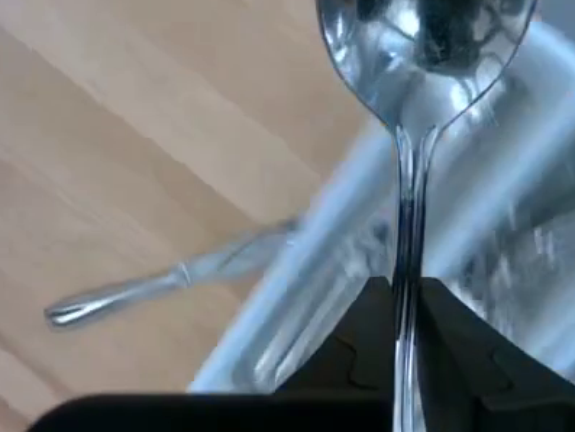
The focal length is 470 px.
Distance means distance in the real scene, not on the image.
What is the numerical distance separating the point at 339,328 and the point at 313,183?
177 millimetres

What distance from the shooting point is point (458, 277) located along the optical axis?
0.22m

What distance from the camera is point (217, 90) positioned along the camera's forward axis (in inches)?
10.12

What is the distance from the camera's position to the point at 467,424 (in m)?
0.06

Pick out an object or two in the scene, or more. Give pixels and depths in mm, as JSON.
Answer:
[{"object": "spoon", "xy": [427, 10], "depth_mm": 82}]

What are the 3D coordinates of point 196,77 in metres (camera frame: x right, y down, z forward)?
(-0.047, -0.074, 0.259)

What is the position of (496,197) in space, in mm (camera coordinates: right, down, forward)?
(96, -8, 203)

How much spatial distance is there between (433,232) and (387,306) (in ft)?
0.47

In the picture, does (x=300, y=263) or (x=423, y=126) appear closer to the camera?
(x=423, y=126)

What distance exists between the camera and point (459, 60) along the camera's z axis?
0.273 ft

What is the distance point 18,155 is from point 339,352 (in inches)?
11.78

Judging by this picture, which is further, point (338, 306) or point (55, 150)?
point (55, 150)

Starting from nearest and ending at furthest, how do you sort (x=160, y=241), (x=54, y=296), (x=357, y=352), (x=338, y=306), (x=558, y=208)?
(x=357, y=352)
(x=558, y=208)
(x=338, y=306)
(x=160, y=241)
(x=54, y=296)

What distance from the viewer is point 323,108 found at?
0.789 ft

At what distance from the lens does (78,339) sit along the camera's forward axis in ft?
1.09

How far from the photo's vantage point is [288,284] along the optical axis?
0.26 meters

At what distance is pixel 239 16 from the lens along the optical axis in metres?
0.24

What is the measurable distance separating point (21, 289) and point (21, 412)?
0.326 ft
